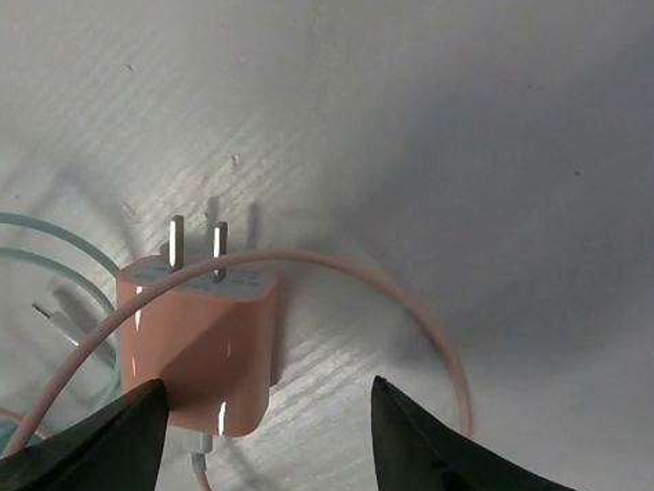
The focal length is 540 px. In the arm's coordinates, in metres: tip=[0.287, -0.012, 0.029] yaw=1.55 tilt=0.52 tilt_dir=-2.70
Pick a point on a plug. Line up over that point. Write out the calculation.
Plug: pixel (202, 338)
Going straight down, the gripper lands at: (272, 383)
Offset right in the picture ≈ -0.015 m
Offset up in the picture ≈ 0.017 m
Picture right, in the arm's axes = (cos(yaw), sin(yaw)) = (cos(1.55), sin(1.55)) = (0.021, 1.000)
Picture up, in the arm's axes = (-sin(yaw), cos(yaw)) = (-1.000, 0.021)
Move = offset right × picture right + offset up × picture up = -0.015 × (0.021, 1.000) + 0.017 × (-1.000, 0.021) = (-0.017, -0.015) m
Target = tip + move = (0.287, -0.012) + (-0.017, -0.015) = (0.270, -0.027) m
Length of the move = √((-0.017)² + (-0.015)²) = 0.023 m
Already lined up (within 0.02 m)? 0.023 ≥ 0.02, so no
